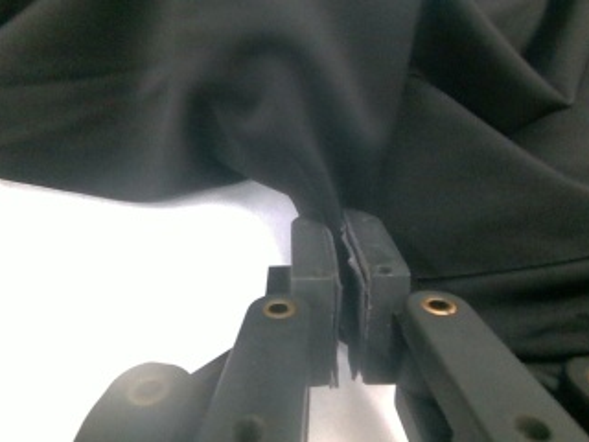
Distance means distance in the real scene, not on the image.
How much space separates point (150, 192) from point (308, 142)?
5.1 cm

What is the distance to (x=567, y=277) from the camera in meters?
0.09

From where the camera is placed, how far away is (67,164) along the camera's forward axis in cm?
12.6

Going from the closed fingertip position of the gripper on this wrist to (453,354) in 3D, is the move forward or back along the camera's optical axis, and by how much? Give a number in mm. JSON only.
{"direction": "back", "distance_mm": 55}

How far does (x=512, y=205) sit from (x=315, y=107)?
0.06 metres

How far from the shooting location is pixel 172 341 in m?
0.11

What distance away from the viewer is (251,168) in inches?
4.67

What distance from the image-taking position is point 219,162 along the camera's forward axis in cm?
12.7

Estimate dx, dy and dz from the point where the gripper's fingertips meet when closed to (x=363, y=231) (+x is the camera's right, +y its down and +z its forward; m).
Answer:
(0.006, -0.004, -0.022)

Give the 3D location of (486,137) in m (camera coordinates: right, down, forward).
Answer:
(0.056, -0.024, 0.115)

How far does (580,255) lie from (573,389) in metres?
0.06

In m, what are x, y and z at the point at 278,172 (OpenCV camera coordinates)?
(-0.004, -0.014, 0.114)

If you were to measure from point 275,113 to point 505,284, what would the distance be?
0.07m

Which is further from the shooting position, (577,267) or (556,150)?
(556,150)

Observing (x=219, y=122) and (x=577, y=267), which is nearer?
(x=577, y=267)

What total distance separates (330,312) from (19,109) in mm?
120

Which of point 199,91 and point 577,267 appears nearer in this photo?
point 577,267

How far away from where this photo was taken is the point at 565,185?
0.10 metres

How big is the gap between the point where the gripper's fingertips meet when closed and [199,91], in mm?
59

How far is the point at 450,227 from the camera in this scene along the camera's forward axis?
0.340 feet

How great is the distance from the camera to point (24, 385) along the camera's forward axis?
10.8cm

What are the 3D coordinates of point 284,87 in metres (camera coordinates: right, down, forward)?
(-0.003, -0.037, 0.111)

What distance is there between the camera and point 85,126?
0.13m

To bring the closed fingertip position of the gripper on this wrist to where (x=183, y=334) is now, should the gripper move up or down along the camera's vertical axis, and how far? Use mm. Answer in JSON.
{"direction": "down", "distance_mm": 26}
